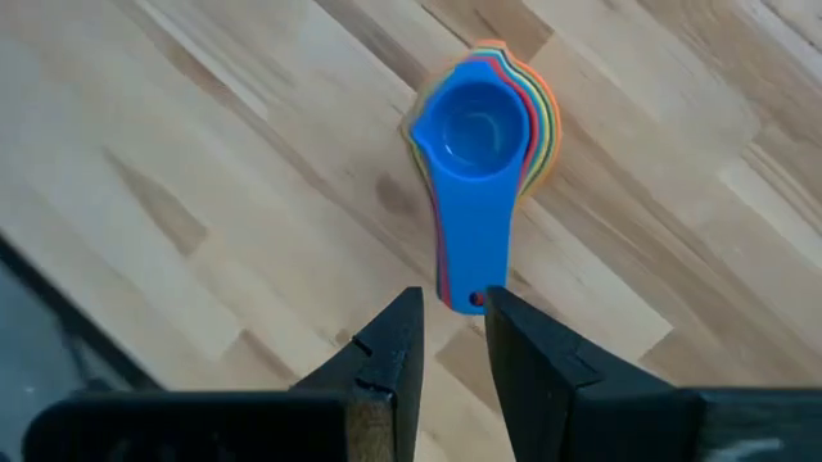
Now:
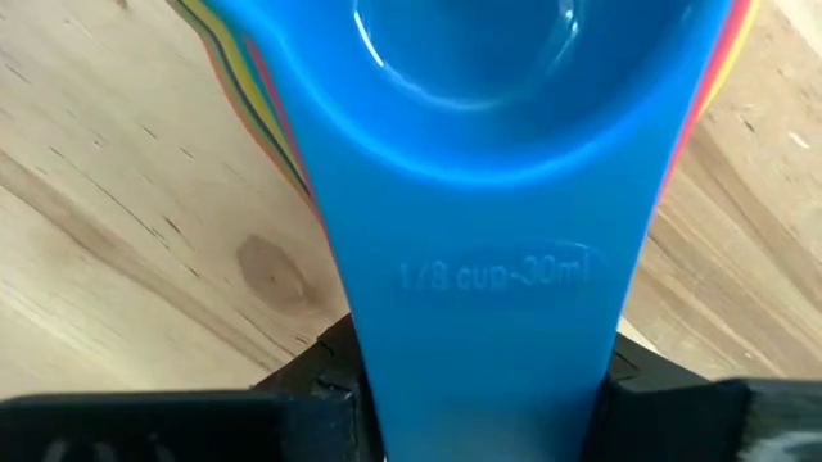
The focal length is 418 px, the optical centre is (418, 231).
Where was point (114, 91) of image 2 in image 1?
[334, 119]
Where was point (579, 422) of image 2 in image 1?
on the gripper
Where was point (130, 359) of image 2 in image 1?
[323, 239]
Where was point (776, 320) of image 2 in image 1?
[631, 221]
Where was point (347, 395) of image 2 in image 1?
on the gripper
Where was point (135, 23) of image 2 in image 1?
[346, 93]
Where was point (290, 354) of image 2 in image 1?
[395, 237]
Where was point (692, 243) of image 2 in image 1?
[583, 181]
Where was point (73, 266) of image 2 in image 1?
[306, 193]
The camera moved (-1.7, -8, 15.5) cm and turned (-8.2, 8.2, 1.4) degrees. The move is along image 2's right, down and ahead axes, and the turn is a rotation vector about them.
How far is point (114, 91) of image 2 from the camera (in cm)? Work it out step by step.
Same point in image 1: (334, 119)
Lens distortion: small
Corrected for the turn = (334, 119) rotated by (8.2, -8.2, -1.4) degrees = (259, 48)
Disparity in x = 259 - 114 = 145 px
Pixels from centre = 259 - 418 = -159 px
Depth = (focal length * move right - pixels from centre * move ahead) / disparity = (418 * (-1.7) - (-159) * 15.5) / 145 = (-710.6 - (-2464.5)) / 145 = 1753.9 / 145 = 12.1 cm
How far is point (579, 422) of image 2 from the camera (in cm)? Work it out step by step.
Same point in image 1: it moves with the camera, so can't triangulate
Depth: about 6.8 cm
